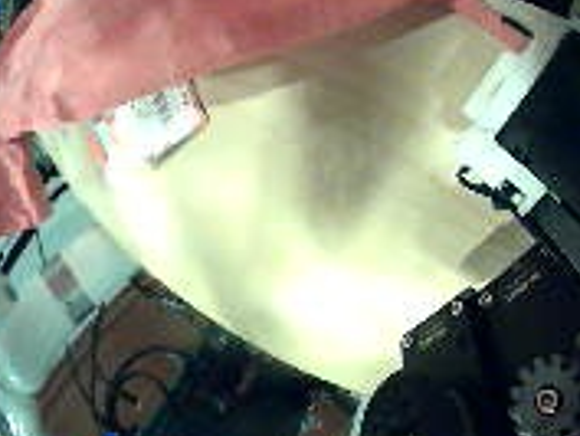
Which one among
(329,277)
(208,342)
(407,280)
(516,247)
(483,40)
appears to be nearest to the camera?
(483,40)

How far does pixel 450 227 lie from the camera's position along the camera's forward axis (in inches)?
3.19

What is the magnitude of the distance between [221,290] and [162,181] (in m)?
0.096

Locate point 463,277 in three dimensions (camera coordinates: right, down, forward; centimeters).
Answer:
(7.4, 2.9, 9.0)

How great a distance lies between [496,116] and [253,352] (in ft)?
2.099

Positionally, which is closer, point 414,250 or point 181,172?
point 414,250

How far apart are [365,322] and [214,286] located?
128 millimetres

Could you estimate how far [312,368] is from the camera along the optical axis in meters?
0.226

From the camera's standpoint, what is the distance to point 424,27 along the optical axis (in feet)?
0.168

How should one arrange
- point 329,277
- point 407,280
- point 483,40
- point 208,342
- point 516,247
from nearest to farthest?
1. point 483,40
2. point 516,247
3. point 407,280
4. point 329,277
5. point 208,342

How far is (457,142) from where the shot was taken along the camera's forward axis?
64mm

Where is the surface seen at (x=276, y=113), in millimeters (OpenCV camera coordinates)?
(-7, -40, 93)

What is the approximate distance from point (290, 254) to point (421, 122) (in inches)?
3.71

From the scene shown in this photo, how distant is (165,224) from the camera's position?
0.640 feet

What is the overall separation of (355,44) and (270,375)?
614 millimetres

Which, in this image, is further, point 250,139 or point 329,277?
point 329,277

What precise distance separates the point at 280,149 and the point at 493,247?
0.318ft

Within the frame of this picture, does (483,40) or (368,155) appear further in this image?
(368,155)

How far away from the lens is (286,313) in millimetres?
177

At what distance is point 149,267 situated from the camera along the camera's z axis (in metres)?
0.285

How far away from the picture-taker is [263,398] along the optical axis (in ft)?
1.653

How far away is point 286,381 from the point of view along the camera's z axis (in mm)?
480

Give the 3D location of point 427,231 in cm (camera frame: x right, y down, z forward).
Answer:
(5.3, 0.6, 8.7)
